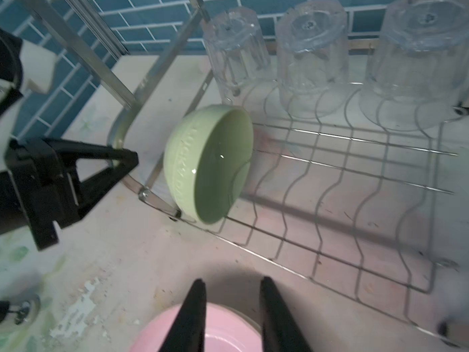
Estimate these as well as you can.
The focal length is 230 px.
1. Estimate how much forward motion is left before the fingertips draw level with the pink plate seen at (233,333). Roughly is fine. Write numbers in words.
Sixty-two millimetres
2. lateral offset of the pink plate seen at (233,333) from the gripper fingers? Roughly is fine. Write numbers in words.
Right: five millimetres
